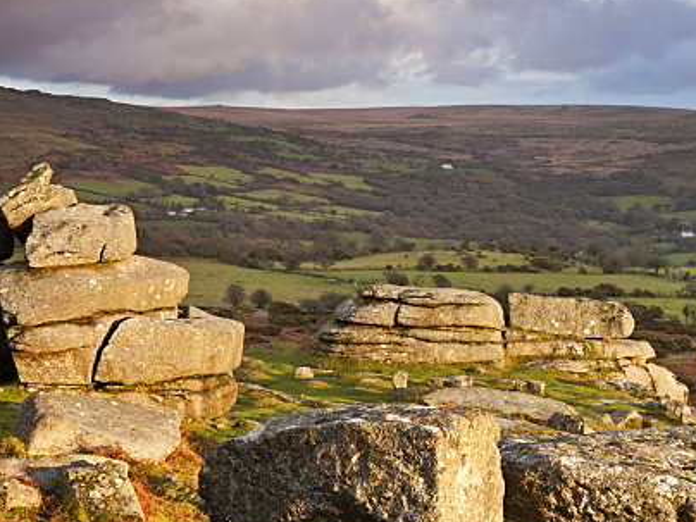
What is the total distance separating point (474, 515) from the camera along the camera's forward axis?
344 inches

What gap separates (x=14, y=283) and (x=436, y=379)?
13608 mm

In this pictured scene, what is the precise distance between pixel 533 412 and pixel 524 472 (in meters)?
19.9

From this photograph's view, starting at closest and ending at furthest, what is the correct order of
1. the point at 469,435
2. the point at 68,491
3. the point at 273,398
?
the point at 469,435, the point at 68,491, the point at 273,398

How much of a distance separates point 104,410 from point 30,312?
23.0ft

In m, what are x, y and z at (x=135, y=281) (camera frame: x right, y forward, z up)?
(-5.66, 28.74, -0.64)

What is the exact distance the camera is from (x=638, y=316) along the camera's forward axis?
7643cm

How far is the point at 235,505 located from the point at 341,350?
2848cm

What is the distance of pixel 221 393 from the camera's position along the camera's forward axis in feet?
93.0

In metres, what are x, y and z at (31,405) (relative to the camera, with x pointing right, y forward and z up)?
(-6.24, 21.40, -2.99)

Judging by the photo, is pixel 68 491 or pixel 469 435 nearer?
pixel 469 435

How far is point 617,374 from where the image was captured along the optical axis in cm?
3811

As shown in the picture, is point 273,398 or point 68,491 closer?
point 68,491

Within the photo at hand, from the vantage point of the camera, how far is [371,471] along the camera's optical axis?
8.81 meters

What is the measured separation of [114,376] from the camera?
27.7 metres

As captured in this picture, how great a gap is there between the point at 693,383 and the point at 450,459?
149ft

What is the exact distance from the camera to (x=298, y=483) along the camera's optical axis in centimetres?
932

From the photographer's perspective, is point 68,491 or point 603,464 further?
point 68,491

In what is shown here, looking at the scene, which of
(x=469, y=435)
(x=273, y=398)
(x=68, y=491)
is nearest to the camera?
(x=469, y=435)

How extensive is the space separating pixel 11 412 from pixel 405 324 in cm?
1668

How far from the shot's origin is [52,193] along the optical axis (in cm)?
3068

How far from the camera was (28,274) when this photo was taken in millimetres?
28422

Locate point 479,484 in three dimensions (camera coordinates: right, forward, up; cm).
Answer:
(120, 879, -203)
